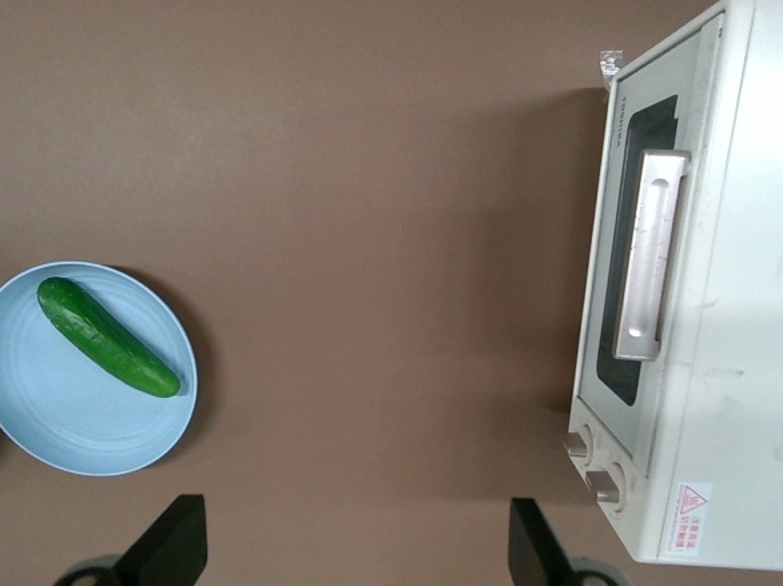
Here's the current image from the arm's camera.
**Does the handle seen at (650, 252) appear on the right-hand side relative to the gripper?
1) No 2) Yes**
2

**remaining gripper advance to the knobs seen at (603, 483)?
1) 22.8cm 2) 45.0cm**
1

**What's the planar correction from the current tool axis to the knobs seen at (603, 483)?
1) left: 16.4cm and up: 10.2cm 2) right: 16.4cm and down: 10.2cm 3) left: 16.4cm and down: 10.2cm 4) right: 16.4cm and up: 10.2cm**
2

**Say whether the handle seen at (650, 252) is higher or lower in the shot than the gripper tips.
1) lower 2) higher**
2

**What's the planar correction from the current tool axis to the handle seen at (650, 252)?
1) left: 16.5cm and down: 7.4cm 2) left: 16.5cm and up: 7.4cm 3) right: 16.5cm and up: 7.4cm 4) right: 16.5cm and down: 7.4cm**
3

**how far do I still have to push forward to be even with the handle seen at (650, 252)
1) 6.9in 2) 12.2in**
1

